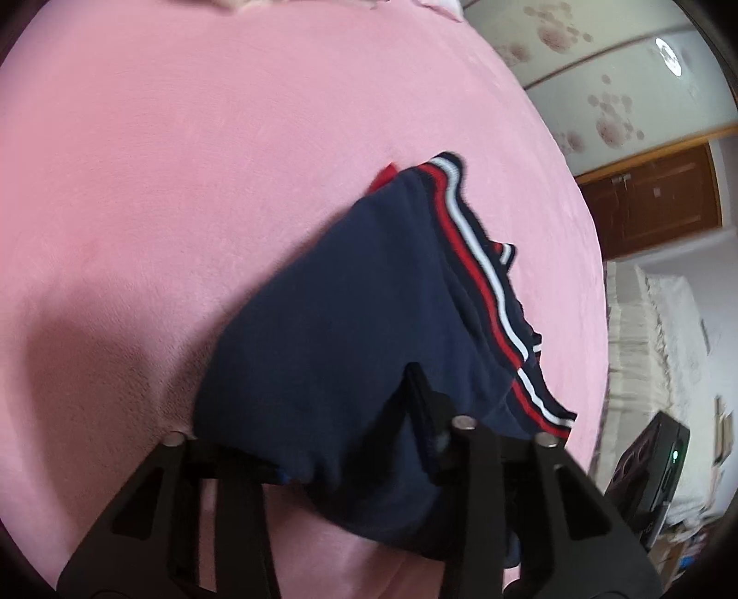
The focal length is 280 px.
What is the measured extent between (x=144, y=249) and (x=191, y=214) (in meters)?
0.03

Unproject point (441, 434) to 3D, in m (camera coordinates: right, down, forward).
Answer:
(0.024, 0.041, 0.073)

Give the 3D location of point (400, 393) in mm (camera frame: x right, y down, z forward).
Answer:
(18, 44, 119)

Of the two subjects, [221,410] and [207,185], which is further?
[207,185]

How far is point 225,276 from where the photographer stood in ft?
0.35

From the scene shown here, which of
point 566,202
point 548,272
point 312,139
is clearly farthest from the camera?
point 566,202

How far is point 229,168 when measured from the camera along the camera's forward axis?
0.371 feet

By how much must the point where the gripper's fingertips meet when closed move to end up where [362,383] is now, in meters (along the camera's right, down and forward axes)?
(0.001, 0.002, -0.020)

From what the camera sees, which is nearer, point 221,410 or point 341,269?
point 221,410

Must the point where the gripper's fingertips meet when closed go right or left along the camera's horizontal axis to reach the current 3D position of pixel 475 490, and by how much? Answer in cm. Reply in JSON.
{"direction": "right", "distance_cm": 2.7}

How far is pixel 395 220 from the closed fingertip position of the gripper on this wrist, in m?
0.08

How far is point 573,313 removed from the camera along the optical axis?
1.398ft

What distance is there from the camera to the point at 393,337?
0.416 feet

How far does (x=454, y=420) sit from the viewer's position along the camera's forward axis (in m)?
0.08

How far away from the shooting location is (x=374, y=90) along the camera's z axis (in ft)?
0.63

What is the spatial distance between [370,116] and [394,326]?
15.5cm

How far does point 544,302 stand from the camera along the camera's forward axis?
0.32 m

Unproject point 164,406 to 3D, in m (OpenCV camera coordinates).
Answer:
(-0.074, 0.043, 0.082)

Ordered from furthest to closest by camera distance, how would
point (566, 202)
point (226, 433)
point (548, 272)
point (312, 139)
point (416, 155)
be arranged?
point (566, 202)
point (548, 272)
point (416, 155)
point (312, 139)
point (226, 433)

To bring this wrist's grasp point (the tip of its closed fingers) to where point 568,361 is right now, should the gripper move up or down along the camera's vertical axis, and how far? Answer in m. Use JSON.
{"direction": "down", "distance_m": 0.079}

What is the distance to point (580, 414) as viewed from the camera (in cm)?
39.1

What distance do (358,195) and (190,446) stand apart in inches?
5.81

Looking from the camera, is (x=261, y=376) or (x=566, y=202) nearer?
(x=261, y=376)

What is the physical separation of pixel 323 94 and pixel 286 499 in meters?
0.23

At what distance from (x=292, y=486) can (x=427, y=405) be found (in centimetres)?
7.3

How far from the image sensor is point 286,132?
5.30 inches

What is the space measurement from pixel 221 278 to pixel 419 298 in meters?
0.09
